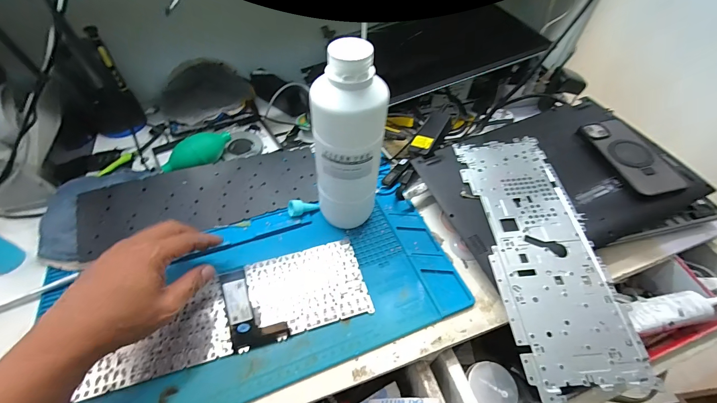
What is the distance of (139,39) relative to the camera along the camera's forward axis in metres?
0.51

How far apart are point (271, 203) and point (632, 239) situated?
0.51 metres

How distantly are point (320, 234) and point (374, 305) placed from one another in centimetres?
12.5

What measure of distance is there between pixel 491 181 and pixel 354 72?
28.3 cm

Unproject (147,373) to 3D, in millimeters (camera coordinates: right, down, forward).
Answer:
(-218, 177, 325)

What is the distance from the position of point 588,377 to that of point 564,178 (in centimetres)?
26.3

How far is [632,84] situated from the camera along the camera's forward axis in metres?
1.40

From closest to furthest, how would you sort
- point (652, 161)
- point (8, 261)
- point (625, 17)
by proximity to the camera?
point (8, 261) < point (652, 161) < point (625, 17)

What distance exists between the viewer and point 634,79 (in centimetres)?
139.8

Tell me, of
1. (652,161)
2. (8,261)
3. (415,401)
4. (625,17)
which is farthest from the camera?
(625,17)

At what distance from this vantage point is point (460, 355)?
0.43m

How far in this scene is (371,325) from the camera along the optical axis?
36.5cm

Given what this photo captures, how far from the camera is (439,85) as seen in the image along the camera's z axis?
0.56 m

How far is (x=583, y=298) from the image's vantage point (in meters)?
0.37

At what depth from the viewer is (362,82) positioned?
290 mm

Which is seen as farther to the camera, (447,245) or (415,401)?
(447,245)

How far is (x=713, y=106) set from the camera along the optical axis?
1143mm

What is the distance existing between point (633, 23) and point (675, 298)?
1.53 metres

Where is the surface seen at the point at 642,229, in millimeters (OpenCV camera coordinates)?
(398, 39, 441)

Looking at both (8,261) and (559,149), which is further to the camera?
(559,149)

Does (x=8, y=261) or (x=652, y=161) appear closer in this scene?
(x=8, y=261)

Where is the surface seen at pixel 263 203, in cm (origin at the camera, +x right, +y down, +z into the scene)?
(-13.7, 0.3, 45.4)

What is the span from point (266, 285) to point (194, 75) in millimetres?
479
